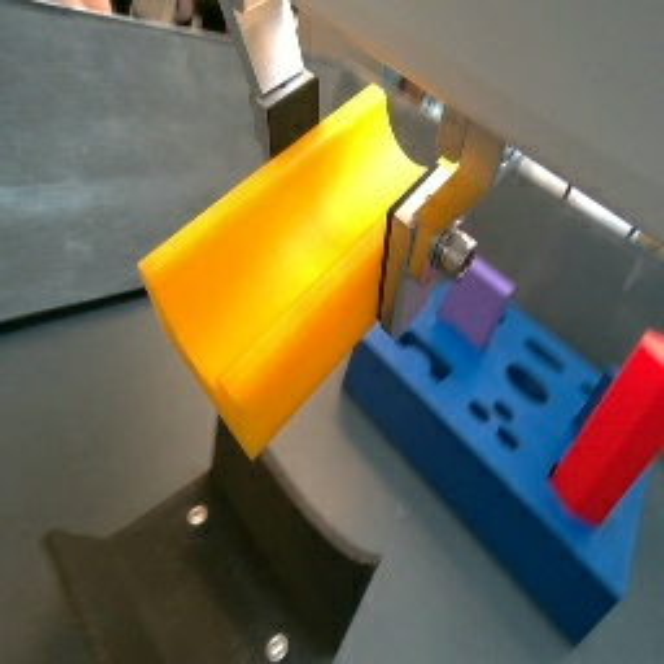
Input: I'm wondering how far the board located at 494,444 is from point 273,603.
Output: 19 centimeters
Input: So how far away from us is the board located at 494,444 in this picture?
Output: 31 centimeters
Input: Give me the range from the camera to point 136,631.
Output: 20 centimeters
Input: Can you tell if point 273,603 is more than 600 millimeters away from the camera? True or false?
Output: False
